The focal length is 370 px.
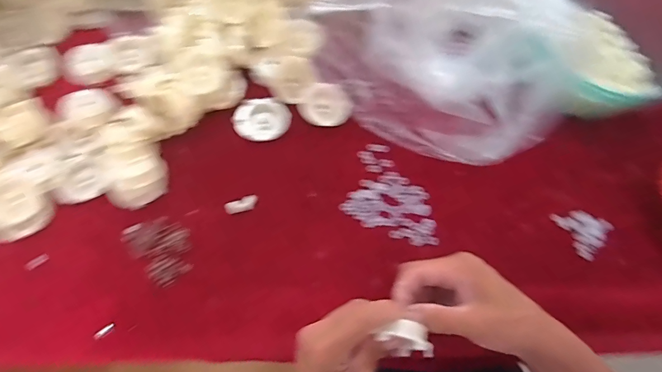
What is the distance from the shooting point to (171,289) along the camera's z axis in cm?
41.8

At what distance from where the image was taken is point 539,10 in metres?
0.41

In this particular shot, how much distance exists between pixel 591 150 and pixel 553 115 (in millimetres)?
80

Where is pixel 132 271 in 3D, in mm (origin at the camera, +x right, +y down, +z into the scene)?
(-220, 95, 415)

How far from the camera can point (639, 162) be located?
1.630 feet

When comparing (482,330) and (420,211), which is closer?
(482,330)

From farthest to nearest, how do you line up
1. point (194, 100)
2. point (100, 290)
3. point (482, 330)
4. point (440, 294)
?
point (194, 100) > point (100, 290) > point (440, 294) > point (482, 330)

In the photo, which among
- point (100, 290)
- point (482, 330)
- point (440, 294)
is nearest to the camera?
point (482, 330)

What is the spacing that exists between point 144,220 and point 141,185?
4.2 centimetres

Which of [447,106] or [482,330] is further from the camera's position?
[447,106]

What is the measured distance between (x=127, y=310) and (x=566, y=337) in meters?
0.43

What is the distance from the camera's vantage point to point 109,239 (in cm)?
42.5

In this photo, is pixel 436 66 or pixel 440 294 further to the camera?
pixel 436 66

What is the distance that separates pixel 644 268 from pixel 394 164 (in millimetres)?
324

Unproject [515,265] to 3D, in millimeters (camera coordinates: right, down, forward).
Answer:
(227, 98, 460)

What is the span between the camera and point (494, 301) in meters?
0.31

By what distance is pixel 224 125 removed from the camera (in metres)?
0.47

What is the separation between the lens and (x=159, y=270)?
420 millimetres

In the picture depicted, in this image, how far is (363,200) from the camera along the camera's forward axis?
0.46m

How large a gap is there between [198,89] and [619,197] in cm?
56.1

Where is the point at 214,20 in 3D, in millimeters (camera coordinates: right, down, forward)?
(-150, -213, 483)

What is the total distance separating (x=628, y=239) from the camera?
0.46 meters

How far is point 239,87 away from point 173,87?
0.269ft
